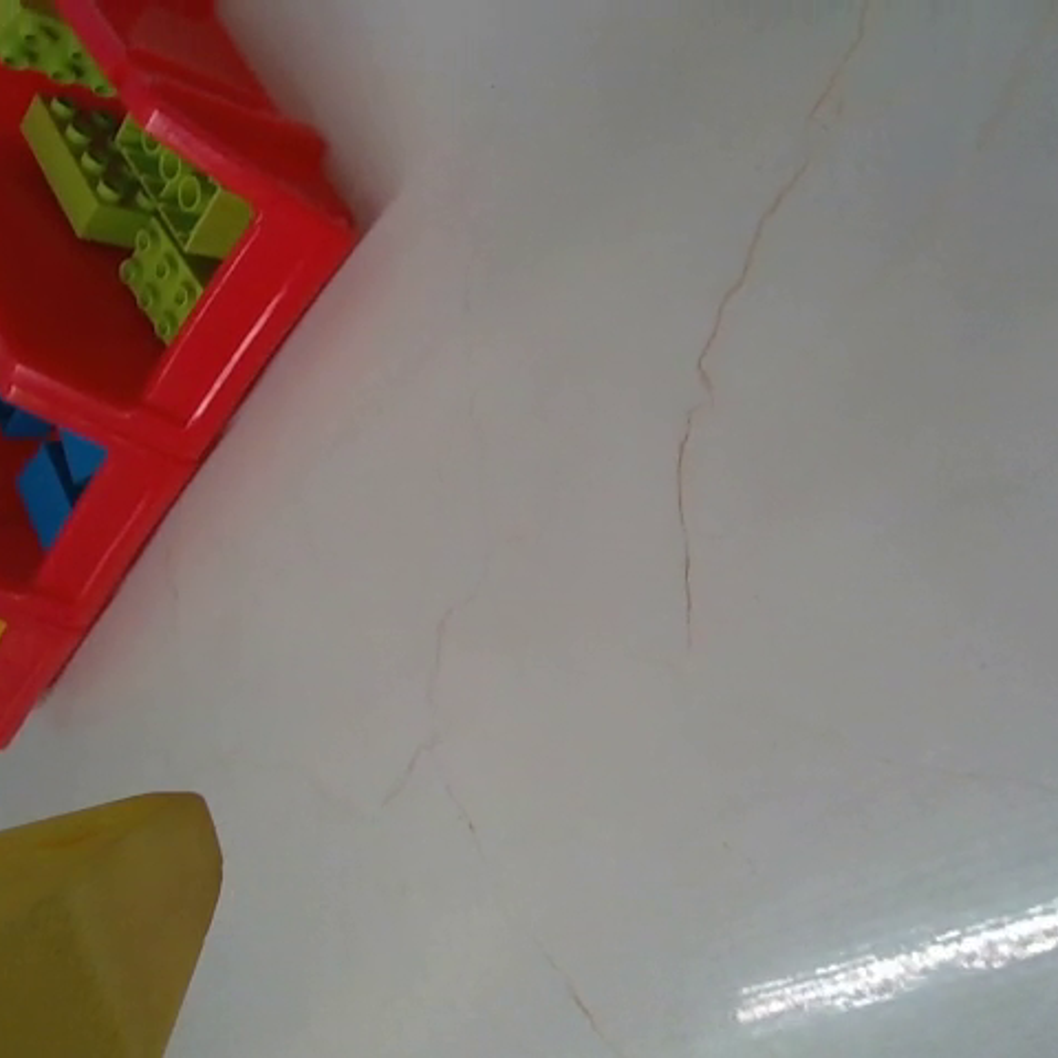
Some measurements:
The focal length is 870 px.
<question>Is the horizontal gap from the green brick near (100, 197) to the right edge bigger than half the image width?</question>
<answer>yes</answer>
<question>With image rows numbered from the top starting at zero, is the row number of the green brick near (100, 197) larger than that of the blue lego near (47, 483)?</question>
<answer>no</answer>
